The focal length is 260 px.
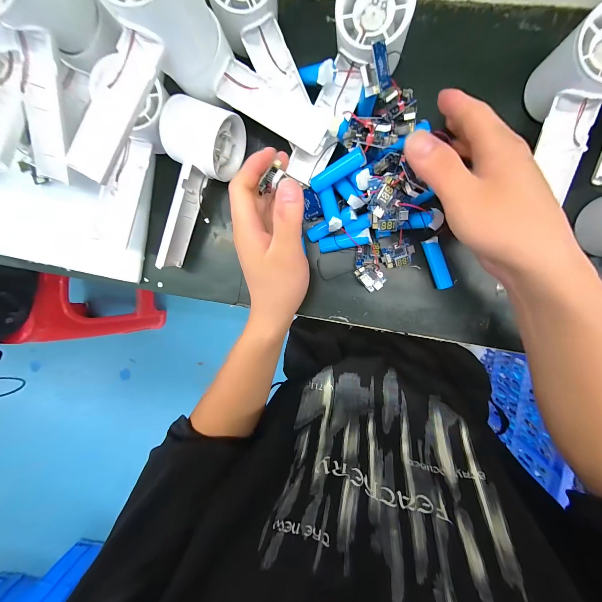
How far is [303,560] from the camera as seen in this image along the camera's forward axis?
15.8cm

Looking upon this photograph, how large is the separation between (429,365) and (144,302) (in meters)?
1.039

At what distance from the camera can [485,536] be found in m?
0.184

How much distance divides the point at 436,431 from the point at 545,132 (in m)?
0.282

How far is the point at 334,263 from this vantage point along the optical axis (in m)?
0.269

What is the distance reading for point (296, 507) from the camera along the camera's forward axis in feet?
0.615

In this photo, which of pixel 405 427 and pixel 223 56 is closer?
pixel 223 56

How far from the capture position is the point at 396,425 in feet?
0.899

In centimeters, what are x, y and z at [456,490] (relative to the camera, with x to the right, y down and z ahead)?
(13.1, 16.0, 21.5)

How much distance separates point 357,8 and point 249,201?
0.169m

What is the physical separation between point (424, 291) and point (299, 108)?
8.40 inches

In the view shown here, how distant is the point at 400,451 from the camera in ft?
0.816

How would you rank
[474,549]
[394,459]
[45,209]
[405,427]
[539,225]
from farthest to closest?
[45,209], [405,427], [394,459], [474,549], [539,225]

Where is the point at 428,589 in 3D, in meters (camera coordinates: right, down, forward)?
(0.078, 0.176, 0.156)

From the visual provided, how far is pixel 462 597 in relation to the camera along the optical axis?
14.9 cm

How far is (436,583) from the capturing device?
0.158 m

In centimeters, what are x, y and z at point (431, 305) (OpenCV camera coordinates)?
(13.5, 0.5, 26.4)

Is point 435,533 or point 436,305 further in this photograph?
point 436,305

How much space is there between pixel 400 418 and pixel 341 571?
0.503 feet

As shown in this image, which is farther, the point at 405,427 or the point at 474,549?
the point at 405,427

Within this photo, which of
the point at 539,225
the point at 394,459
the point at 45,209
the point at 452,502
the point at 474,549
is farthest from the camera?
the point at 45,209

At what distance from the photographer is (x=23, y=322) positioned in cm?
66.0

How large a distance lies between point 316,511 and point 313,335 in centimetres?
26.3
